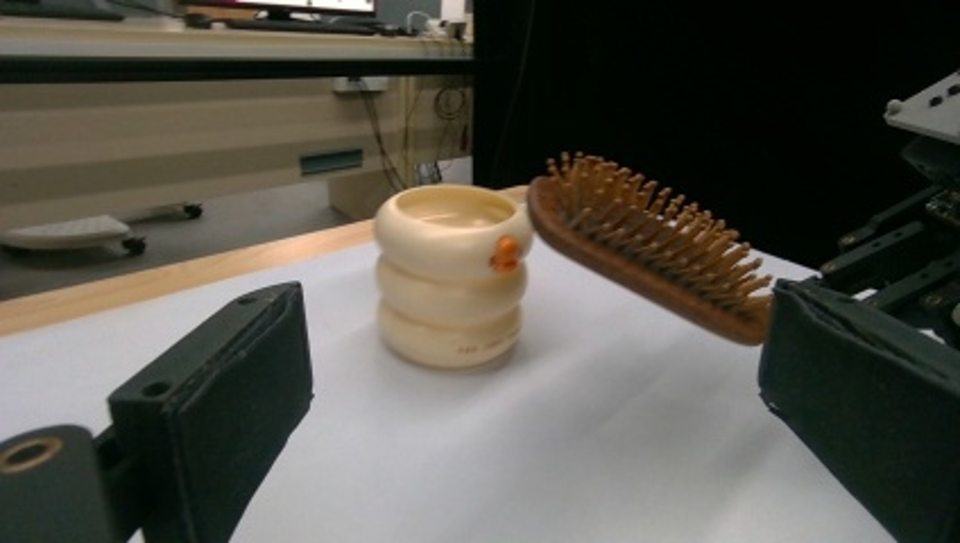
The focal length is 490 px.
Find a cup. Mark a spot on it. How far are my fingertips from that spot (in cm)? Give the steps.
Where the fingertips would meet: pixel (523, 304), depth ≈ 11.4 cm
Cup: pixel (451, 277), depth ≈ 28.6 cm
Forward = object depth - fingertip depth = 28.6 - 11.4 = 17.2 cm
Right of the fingertips ≈ -2.7 cm
Down from the fingertips ≈ -0.4 cm
Straight-line distance = √(forward² + right² + down²) = √(17.2² + (-2.7)² + (-0.4)²) = 17.4 cm
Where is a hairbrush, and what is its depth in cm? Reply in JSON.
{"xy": [650, 245], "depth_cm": 21.6}
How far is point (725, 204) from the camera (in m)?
1.314
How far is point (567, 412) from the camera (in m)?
0.296
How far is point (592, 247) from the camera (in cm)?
21.2
